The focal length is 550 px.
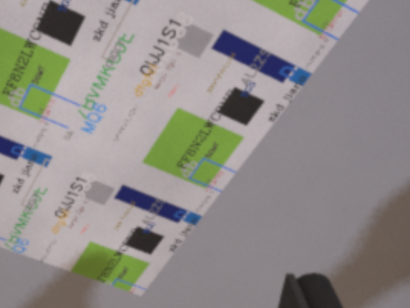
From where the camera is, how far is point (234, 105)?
215 mm

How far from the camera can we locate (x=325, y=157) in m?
0.237

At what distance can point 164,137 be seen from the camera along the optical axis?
0.217 metres

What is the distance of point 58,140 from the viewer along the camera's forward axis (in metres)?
0.209

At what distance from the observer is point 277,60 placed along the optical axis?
207 mm

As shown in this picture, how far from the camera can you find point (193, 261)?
258 mm

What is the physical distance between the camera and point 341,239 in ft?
0.869

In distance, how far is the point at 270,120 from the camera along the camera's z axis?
0.222m

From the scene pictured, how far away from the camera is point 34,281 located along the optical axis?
249mm
